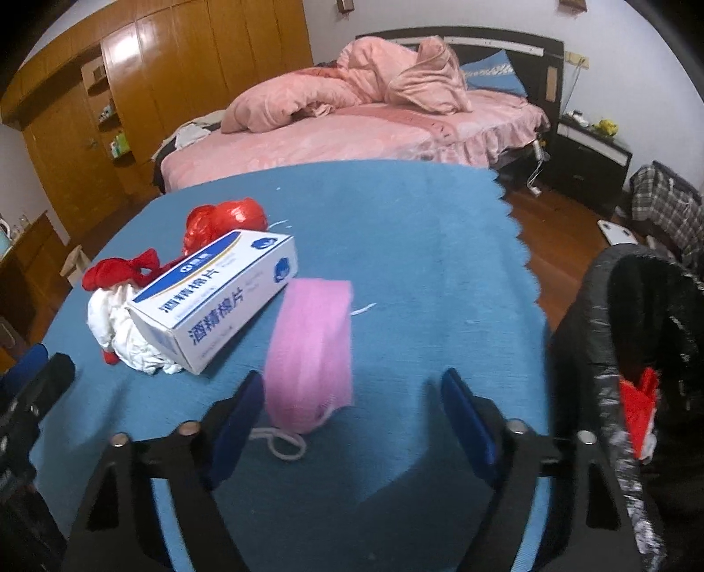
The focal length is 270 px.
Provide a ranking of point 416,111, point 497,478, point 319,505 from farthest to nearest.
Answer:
1. point 416,111
2. point 319,505
3. point 497,478

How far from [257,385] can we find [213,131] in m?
1.65

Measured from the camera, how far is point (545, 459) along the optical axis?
52 mm

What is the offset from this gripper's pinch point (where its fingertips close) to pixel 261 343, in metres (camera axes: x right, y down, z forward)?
(-0.056, -0.011, 0.027)

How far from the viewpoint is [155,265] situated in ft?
0.54

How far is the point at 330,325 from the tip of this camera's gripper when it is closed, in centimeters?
3.8

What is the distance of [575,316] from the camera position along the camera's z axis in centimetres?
12.5

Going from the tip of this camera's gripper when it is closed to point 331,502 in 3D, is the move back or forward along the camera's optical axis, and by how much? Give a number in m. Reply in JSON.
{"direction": "back", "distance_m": 0.034}

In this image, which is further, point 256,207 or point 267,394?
point 256,207

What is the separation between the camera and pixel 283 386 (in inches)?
5.33

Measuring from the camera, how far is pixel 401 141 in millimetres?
581

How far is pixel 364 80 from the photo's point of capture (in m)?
0.85

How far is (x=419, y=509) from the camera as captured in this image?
8.8cm

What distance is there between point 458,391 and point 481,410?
0.01m

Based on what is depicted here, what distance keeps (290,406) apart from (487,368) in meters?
0.10

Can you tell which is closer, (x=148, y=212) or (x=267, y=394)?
(x=267, y=394)

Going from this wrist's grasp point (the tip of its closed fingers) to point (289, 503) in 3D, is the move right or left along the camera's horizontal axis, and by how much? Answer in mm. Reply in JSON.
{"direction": "left", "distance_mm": 30}

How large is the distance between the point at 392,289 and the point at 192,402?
144 millimetres

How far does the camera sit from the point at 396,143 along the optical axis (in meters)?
0.57

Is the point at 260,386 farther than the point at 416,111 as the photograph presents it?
No

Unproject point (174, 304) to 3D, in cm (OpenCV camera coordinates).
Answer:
(-8.7, 0.2, 11.2)

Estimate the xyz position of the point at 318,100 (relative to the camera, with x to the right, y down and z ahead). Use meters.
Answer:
(-0.126, -0.742, 0.794)

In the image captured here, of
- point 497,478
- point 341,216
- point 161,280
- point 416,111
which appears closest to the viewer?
point 497,478

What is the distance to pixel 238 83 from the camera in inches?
80.50

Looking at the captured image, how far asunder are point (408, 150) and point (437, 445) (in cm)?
66.6

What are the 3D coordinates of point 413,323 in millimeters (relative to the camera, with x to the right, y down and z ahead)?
(35, 13, 153)

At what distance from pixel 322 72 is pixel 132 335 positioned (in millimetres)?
1305
